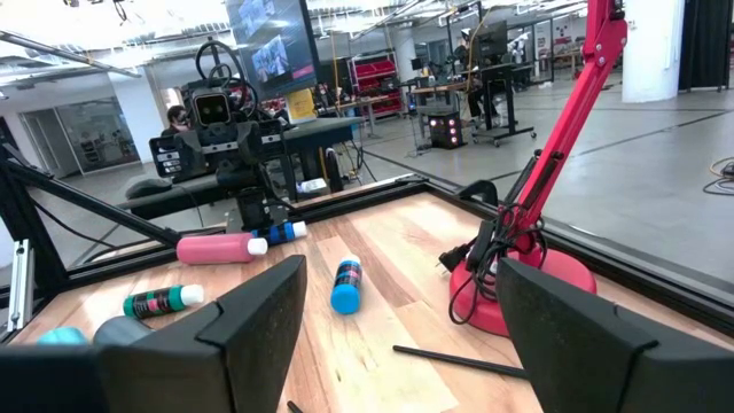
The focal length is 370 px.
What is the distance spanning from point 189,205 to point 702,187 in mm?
3370

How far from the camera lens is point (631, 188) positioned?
2886 mm

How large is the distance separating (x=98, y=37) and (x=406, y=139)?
4.201m

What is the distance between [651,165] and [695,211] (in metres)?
1.050

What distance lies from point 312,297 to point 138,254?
44.5 cm

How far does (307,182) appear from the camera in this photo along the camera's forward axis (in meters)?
1.215

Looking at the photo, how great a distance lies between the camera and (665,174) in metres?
2.999

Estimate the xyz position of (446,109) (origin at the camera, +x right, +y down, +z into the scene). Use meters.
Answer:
(1.036, -1.287, 4.817)

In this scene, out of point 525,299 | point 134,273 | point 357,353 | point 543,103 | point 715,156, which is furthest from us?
point 543,103

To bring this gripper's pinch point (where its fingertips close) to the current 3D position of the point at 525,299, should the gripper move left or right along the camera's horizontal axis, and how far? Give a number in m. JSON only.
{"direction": "right", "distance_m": 0.028}

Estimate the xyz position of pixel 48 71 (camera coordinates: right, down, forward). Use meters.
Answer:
(-4.001, -1.722, 4.627)

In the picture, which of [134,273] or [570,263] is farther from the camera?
[134,273]

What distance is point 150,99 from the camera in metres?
4.975

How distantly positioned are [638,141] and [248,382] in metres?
4.987

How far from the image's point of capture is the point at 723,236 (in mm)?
2054

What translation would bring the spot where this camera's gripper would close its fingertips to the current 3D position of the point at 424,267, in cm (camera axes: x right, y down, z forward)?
(6.9, 6.3, 40.3)

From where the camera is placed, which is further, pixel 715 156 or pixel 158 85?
pixel 158 85

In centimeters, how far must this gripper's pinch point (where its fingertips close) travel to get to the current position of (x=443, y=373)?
25.8

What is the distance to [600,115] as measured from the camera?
17.363 feet

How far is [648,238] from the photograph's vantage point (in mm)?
2175

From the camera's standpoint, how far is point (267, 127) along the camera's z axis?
569 millimetres

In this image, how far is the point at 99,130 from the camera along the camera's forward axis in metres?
4.961

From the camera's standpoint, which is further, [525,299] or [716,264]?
[716,264]

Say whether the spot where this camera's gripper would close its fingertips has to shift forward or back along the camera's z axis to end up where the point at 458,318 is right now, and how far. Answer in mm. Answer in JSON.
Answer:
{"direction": "forward", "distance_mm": 273}

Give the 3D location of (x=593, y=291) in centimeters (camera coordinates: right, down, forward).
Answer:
(22.3, 8.2, 36.2)

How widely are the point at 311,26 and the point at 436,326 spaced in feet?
2.732

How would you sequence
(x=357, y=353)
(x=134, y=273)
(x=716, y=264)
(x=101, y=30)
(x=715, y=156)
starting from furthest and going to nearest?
1. (x=101, y=30)
2. (x=715, y=156)
3. (x=716, y=264)
4. (x=134, y=273)
5. (x=357, y=353)
